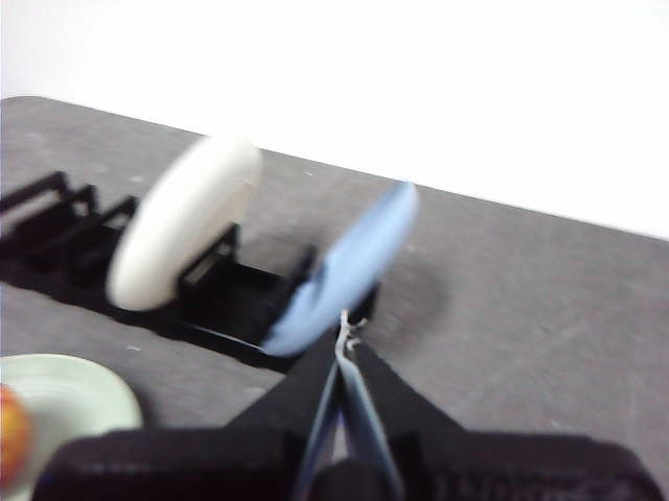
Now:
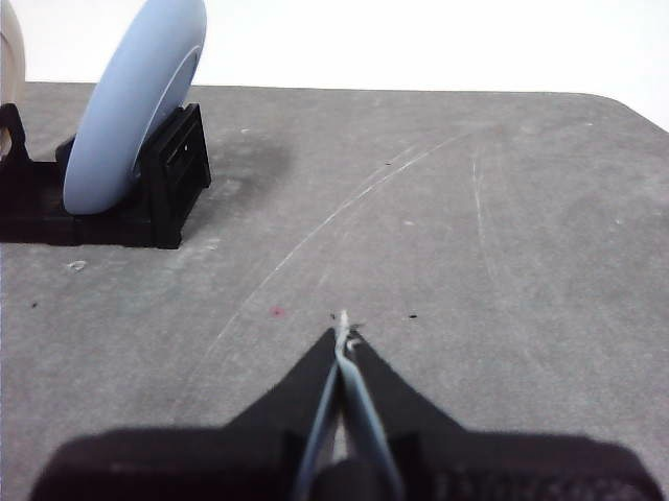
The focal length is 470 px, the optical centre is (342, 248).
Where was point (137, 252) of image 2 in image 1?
hidden
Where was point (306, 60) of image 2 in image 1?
[482, 172]
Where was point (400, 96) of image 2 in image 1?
[571, 227]
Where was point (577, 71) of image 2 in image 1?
out of view
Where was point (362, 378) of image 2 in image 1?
on the gripper
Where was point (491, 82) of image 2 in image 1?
out of view
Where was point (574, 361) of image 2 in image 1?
out of view
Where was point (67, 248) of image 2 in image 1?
[253, 368]
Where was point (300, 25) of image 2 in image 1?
[485, 143]
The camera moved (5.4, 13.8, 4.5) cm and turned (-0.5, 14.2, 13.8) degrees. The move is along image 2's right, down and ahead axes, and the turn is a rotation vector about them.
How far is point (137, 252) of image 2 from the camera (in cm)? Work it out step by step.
In image 1: hidden, so can't triangulate
Depth by eye ~ 36.4 cm
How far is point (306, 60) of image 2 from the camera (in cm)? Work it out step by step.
In image 1: (482, 172)
Lens distortion: small
Without the rotation = (482, 172) rotated by (0.5, -14.2, -13.8) degrees = (341, 154)
Disparity in y = 154 - 60 = 94 px
Pixels from centre = 154 - 248 = -94 px
Depth = (focal length * move down - pixels from centre * move ahead) / disparity = (470 * 13.8 - (-94) * 4.5) / 94 = (6486 - (-423)) / 94 = 6909 / 94 = 73.5 cm
